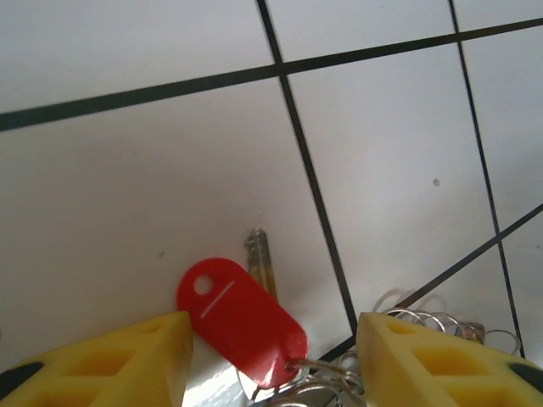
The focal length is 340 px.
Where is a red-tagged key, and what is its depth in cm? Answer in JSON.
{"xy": [236, 317], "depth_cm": 10.0}
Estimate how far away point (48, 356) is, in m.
0.07
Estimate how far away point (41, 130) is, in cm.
8.0
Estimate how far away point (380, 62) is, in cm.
13.1
